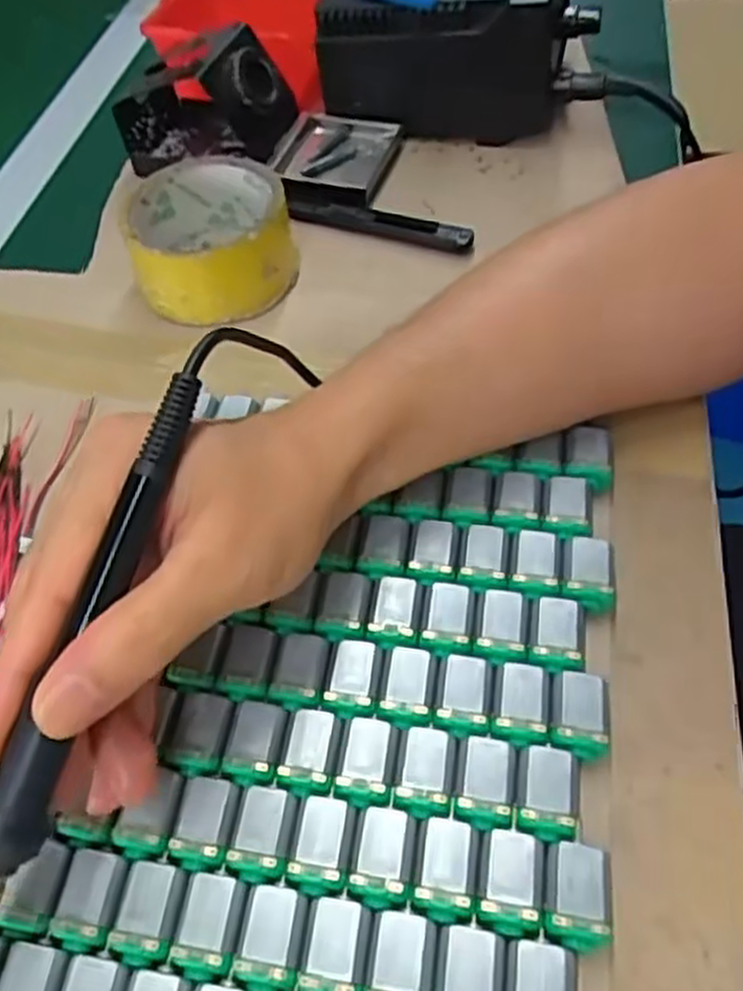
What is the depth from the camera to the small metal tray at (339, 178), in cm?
50.8
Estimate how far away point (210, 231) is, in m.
0.42
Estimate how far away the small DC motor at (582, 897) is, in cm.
24.8
